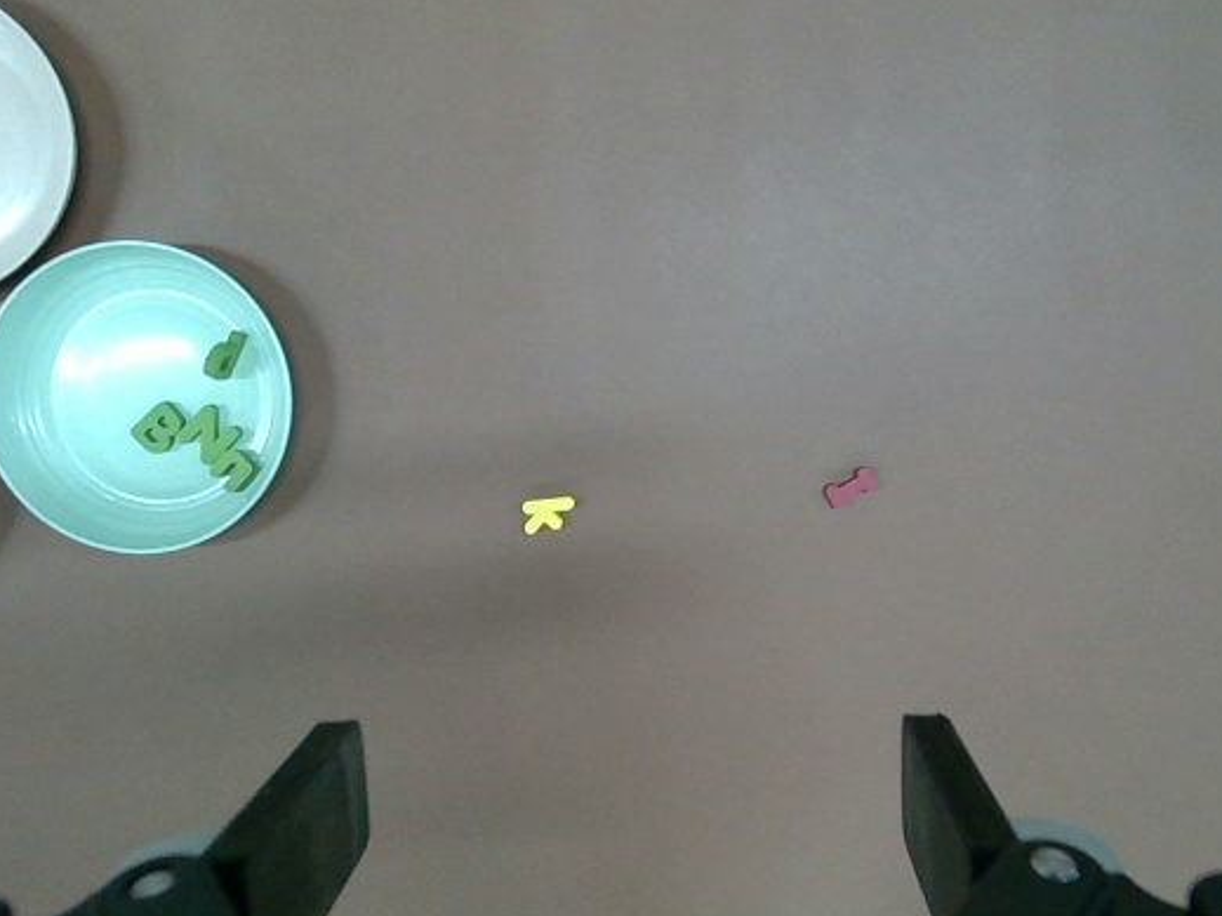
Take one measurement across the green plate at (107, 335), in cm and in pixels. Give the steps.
True size ≈ 19.6 cm
Opposite edges: (134, 243), (134, 552)
Size in pixels = 552 - 243 = 309 px
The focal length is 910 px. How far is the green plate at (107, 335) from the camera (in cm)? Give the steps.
Distance from the camera = focal length × true size / size in pixels = 910 × 19.6 / 309 = 57.7 cm
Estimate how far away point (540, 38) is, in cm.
58.1
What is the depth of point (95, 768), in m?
0.61
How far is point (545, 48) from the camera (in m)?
0.58
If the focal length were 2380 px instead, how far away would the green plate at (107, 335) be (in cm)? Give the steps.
Distance from the camera = focal length × true size / size in pixels = 2380 × 19.6 / 309 = 151.0 cm
